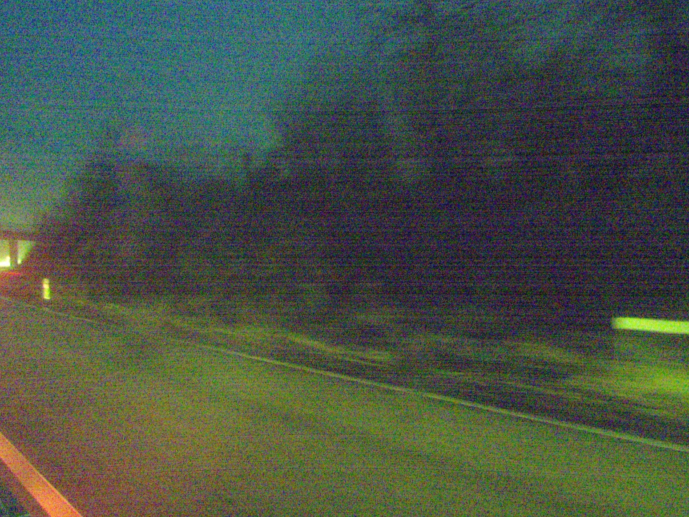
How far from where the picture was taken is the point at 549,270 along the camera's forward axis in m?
9.19

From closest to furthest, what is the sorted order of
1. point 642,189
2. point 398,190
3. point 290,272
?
point 642,189 < point 398,190 < point 290,272

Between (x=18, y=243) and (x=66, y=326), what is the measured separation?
61.9 meters

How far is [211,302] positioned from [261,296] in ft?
8.02

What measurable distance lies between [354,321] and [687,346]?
6.68m

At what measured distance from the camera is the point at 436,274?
38.4 ft

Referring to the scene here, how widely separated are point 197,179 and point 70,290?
10.6 m

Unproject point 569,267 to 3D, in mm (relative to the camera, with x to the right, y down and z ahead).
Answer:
(4918, 183, 9818)

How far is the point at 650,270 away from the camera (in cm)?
838

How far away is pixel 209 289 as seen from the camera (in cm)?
1647

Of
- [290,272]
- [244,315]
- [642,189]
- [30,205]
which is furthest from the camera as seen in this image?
[30,205]

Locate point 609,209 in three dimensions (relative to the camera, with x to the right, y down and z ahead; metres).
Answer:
(5.20, -0.94, 8.81)

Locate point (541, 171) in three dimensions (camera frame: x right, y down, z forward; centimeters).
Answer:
(492, -210, 1118)

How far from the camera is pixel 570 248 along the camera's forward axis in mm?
8785

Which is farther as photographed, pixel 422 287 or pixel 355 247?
pixel 355 247

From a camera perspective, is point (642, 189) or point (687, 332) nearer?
point (687, 332)

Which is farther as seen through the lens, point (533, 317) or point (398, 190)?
point (398, 190)

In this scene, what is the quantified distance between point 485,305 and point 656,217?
3.74 m

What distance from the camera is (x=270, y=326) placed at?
40.3 ft

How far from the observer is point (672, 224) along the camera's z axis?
822 cm

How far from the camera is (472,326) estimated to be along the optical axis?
949 cm

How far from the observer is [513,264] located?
930 cm

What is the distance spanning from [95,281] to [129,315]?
15.0 m
